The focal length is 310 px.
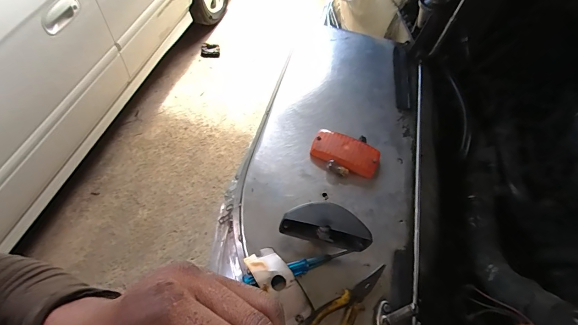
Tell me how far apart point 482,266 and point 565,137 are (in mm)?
537

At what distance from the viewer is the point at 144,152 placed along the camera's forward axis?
1.74m

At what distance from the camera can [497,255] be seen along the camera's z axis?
0.64 m

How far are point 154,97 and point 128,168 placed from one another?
1.860 ft

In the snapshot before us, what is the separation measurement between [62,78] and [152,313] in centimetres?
150.8

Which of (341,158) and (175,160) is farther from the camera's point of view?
(175,160)

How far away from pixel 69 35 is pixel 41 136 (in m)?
0.41

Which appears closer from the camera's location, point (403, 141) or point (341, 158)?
point (341, 158)

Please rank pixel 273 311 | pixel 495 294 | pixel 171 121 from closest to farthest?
pixel 273 311 < pixel 495 294 < pixel 171 121

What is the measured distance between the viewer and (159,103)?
199.9 centimetres

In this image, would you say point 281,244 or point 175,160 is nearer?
point 281,244

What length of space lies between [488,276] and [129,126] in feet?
6.16

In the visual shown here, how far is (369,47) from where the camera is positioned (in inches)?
33.12

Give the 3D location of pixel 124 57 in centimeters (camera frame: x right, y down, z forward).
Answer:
(-81.0, -51.7, 152.7)

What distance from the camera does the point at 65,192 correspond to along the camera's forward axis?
1.52 meters

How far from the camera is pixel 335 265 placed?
51.9 centimetres

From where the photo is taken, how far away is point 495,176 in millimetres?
793

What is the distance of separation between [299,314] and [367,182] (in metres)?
0.27

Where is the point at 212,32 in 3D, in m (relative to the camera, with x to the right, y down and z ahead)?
(-0.593, -1.010, 2.418)

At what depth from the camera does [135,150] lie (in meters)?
1.75

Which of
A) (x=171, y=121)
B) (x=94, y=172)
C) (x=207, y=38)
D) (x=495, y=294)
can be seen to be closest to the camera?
(x=495, y=294)

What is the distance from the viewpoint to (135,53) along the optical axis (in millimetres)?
1601

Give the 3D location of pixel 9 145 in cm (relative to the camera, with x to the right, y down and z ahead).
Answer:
(-98.9, -5.9, 110.0)
